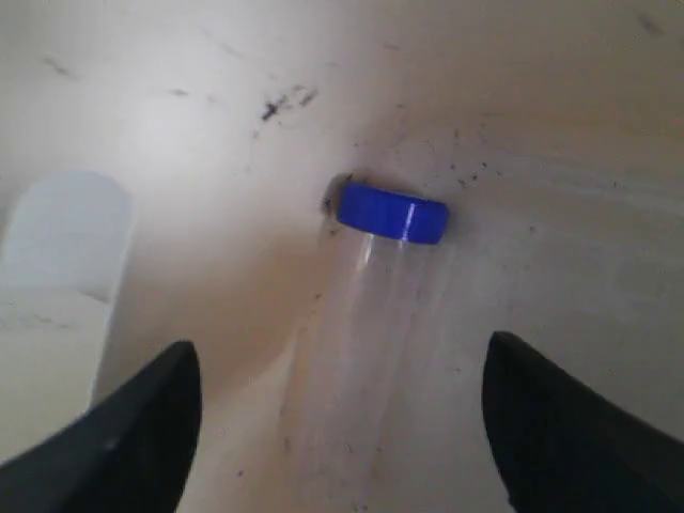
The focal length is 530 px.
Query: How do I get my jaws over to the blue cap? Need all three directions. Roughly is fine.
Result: Right 2 cm, up 2 cm, forward 5 cm
